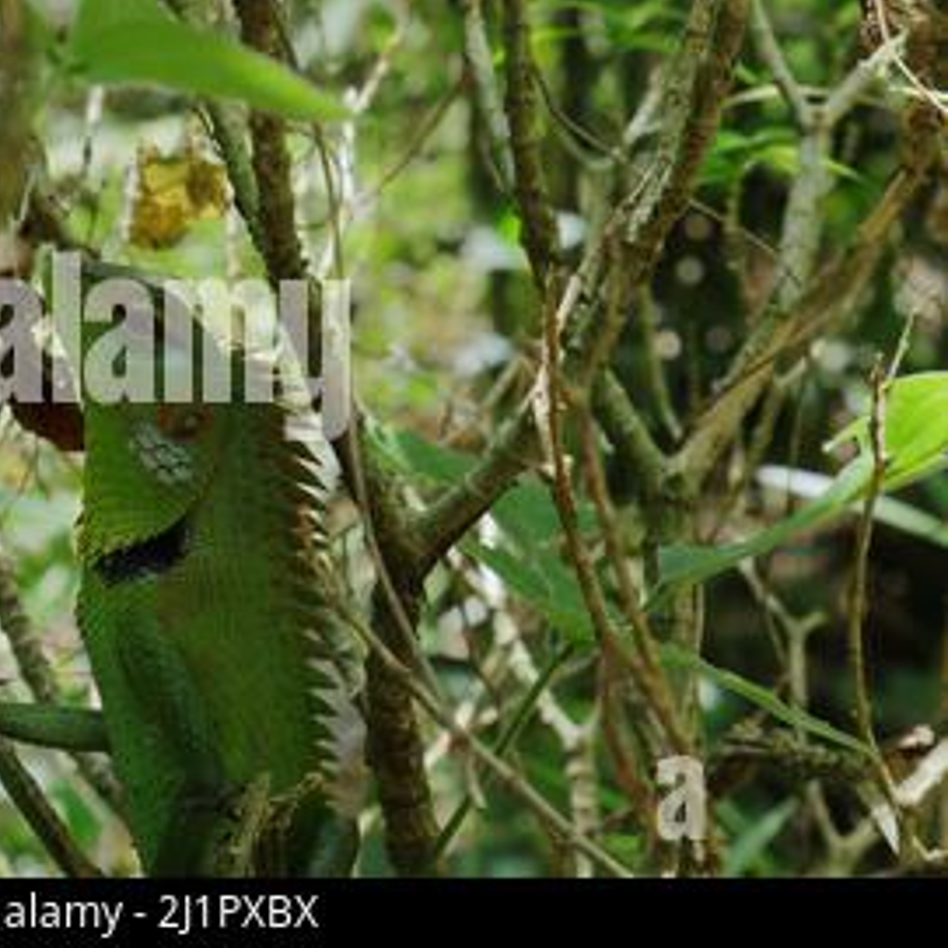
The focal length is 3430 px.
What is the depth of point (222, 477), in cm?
69.2
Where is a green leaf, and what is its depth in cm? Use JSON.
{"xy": [180, 57], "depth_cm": 48.8}
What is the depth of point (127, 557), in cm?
69.7
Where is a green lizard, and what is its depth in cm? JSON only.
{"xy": [208, 606], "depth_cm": 69.6}
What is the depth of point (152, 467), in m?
0.688
